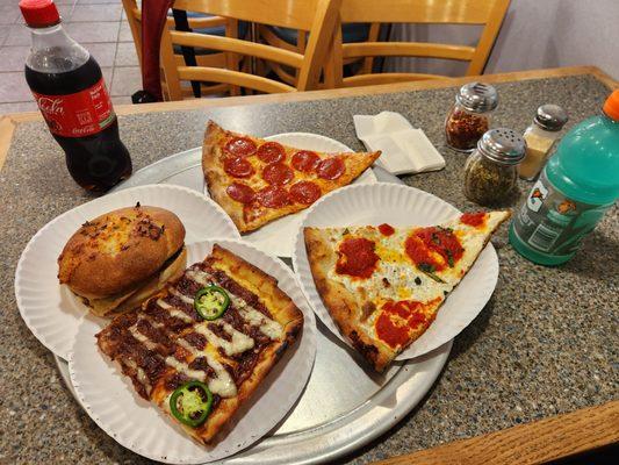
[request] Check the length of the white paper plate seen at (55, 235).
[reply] 0.215 meters.
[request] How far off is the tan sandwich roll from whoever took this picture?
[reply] 0.578 meters.
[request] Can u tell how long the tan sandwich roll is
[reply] 0.131 meters.
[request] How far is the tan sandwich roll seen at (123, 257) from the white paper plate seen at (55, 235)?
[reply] 0.100 meters.
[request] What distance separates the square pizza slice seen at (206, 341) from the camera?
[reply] 0.546 meters.
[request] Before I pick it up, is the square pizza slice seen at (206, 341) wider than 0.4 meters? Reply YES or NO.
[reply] NO.
